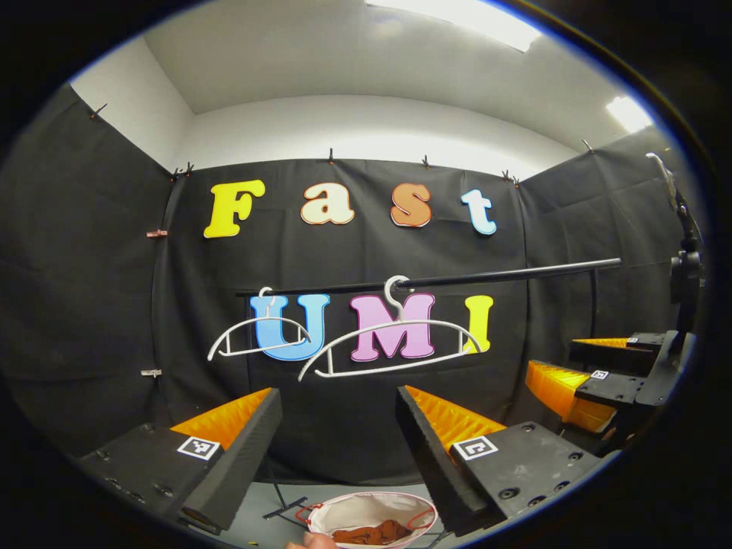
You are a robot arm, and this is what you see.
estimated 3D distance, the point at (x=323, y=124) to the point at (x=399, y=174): 84.2 cm
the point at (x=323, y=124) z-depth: 145.1 cm
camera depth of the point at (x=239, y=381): 83.0 cm
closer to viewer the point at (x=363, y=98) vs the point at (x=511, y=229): the point at (x=511, y=229)
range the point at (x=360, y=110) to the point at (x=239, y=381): 213.1 cm
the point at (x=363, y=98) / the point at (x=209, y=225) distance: 172.9 cm
